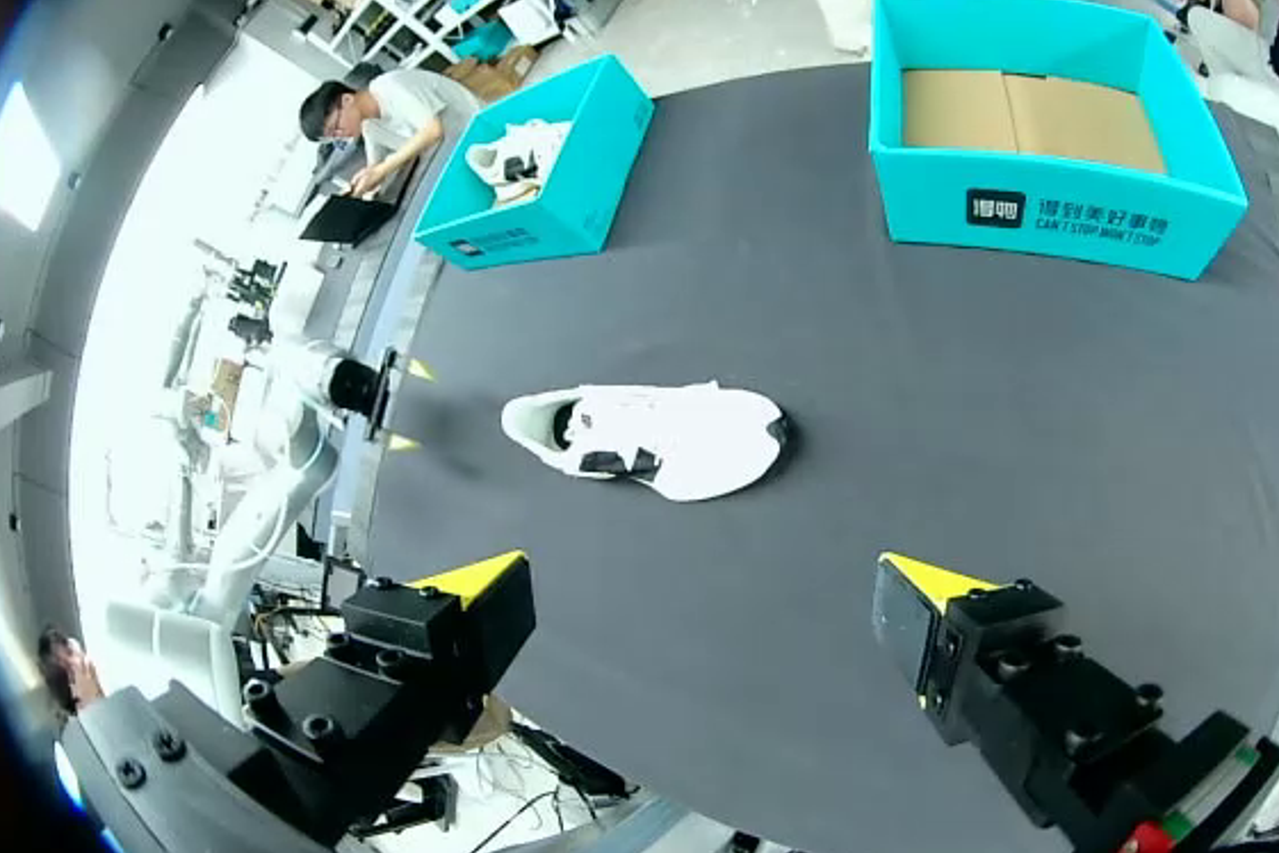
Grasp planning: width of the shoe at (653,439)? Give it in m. 0.105
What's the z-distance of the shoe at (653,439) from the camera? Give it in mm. 482
